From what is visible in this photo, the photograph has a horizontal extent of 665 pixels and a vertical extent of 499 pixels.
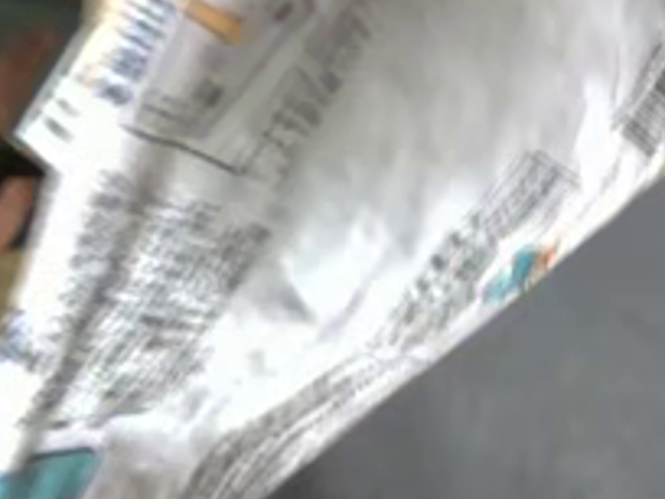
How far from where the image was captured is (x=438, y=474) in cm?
22.3

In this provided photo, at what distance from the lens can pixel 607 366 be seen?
0.206 metres

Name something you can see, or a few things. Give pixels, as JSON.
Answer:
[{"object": "crinkled white packet", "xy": [347, 161]}]

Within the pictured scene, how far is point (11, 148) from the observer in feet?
0.734

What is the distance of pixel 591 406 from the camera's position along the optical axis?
0.209m

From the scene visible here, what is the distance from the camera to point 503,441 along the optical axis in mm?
217

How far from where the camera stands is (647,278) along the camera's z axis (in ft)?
0.660
